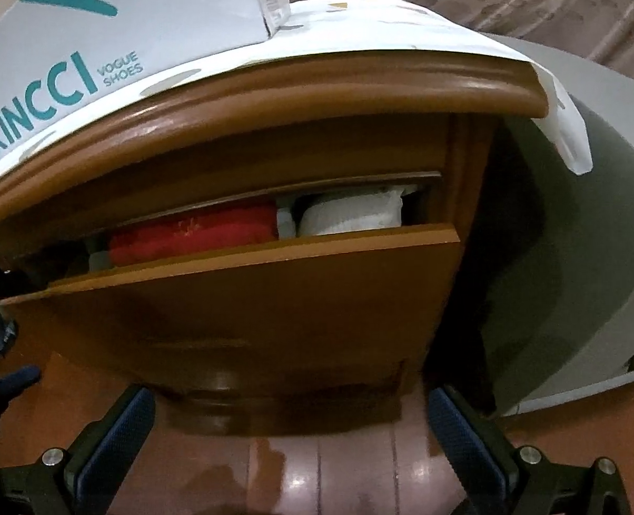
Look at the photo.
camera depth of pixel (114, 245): 0.212 m.
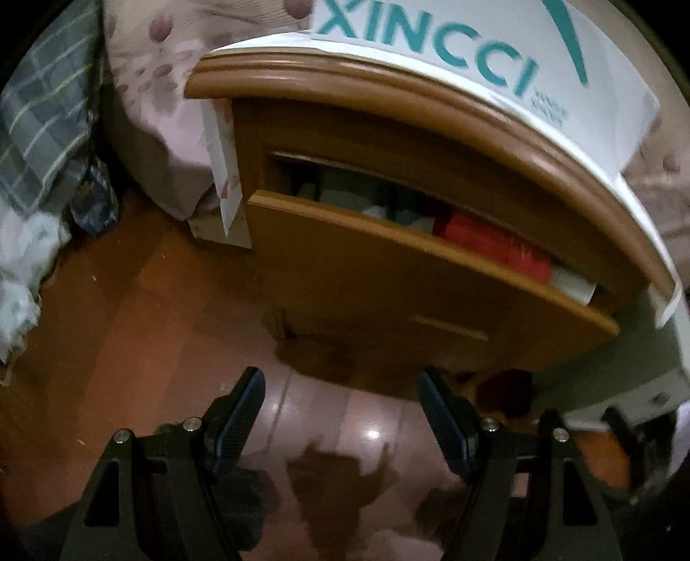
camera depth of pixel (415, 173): 0.208 m.
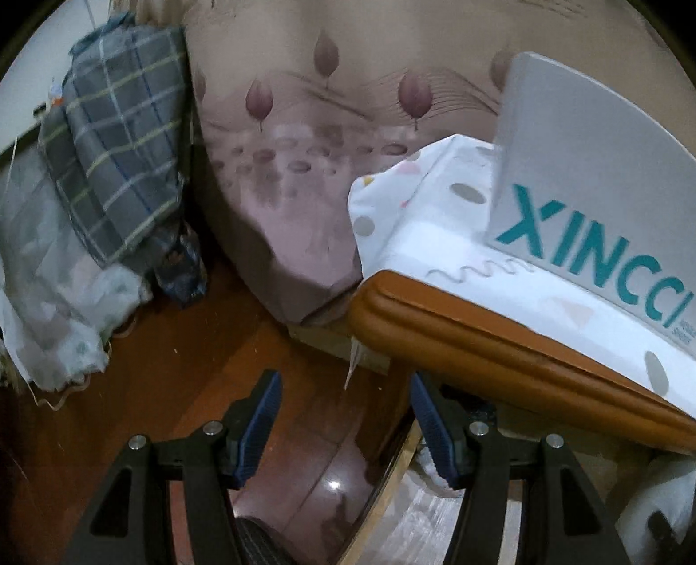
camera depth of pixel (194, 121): 0.652 m.
